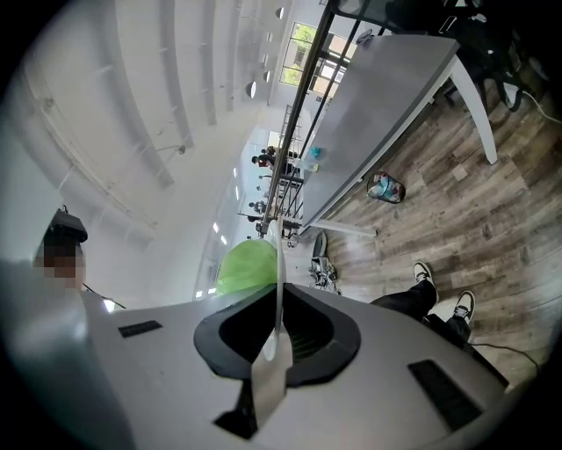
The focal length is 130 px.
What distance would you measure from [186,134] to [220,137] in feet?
3.643

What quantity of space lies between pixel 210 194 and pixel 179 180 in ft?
2.574

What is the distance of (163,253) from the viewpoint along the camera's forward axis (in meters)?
2.037

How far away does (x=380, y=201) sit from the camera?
0.904 meters

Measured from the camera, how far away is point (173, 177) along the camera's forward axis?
2.379 meters

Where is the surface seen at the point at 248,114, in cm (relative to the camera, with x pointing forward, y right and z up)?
(412.0, -123.8, 399.0)

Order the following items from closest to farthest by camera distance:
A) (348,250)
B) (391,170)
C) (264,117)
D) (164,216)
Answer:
(391,170)
(348,250)
(164,216)
(264,117)

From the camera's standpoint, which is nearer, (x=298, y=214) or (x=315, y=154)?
(x=315, y=154)

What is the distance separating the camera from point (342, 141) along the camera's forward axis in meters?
0.514

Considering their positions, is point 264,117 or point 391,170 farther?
point 264,117

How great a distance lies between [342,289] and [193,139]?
14.361ft

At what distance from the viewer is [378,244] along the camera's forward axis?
87.0 cm

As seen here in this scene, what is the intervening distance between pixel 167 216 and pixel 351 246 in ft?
10.494

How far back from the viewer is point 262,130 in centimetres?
429.7

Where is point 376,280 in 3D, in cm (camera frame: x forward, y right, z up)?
(80.6, 69.9, -43.9)

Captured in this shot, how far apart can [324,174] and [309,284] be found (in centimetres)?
180.5

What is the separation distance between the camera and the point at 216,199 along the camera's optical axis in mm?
2962

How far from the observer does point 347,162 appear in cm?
46.1

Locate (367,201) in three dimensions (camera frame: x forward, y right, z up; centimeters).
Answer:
(105.4, 76.8, 17.3)

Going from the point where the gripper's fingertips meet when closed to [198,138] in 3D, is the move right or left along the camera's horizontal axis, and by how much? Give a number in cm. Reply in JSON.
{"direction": "left", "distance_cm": 224.2}

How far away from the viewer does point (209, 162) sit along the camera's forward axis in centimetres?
304.0

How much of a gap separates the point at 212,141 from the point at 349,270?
427.6 centimetres

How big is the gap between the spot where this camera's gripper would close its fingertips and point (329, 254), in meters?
1.575

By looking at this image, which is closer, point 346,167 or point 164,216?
point 346,167

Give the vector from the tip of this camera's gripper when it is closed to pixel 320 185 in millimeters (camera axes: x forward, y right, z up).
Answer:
(583, 223, 249)

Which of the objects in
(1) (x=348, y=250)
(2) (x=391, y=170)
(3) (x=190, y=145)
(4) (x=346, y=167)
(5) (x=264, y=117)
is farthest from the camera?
(5) (x=264, y=117)

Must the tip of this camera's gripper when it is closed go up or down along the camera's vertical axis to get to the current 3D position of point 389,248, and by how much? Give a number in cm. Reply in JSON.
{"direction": "down", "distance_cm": 13.6}
